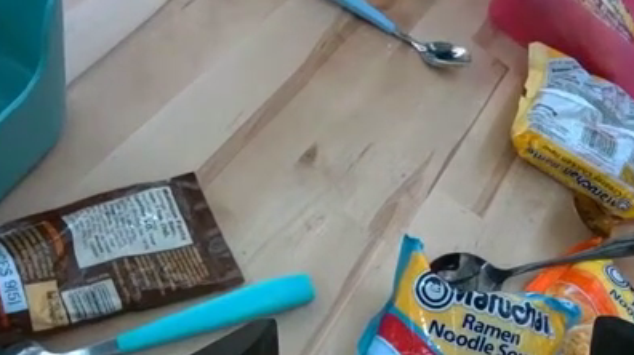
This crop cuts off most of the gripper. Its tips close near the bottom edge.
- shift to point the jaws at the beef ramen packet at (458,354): Right 2.6 cm, down 9.2 cm
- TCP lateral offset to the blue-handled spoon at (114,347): Left 15.0 cm
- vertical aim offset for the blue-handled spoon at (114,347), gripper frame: Down 8.1 cm
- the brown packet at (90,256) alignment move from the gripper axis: Left 16.7 cm, down 4.1 cm
